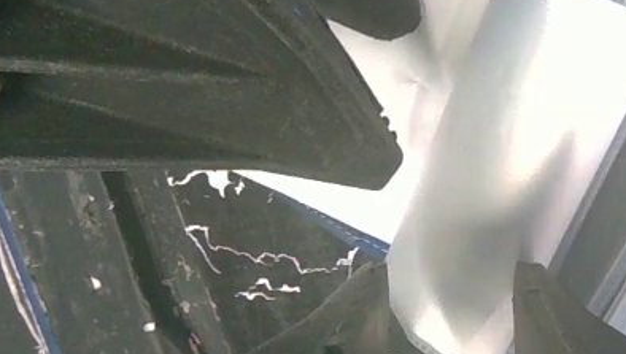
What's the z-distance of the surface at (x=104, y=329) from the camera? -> Approximately 29.7 centimetres.
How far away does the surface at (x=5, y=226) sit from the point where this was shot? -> Roughly 31.2 centimetres from the viewpoint.
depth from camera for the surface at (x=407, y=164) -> It's roughly 18.2 centimetres from the lens.
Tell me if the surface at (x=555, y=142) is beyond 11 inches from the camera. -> no
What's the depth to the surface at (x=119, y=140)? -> Roughly 13.4 centimetres from the viewpoint.
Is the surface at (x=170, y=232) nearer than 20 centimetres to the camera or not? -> no
